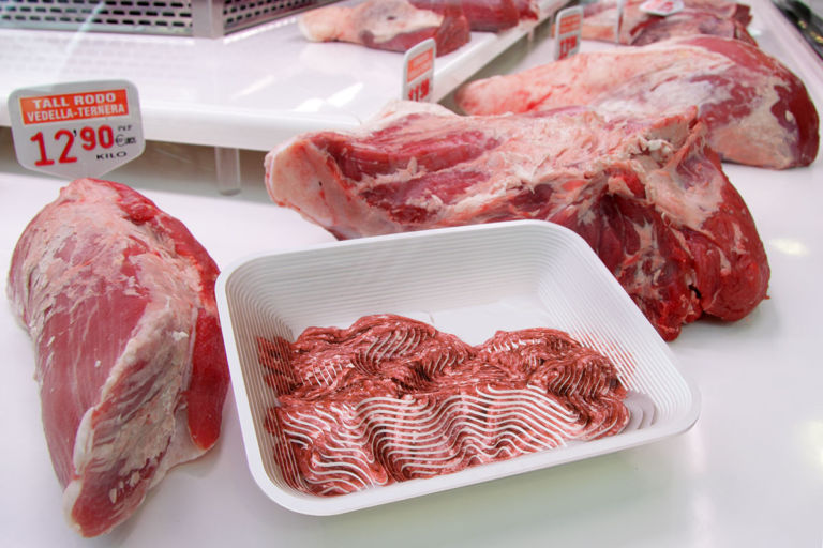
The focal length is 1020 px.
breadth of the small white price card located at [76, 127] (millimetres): 75
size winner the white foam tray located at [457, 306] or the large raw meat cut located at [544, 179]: large raw meat cut
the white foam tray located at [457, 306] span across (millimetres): 145
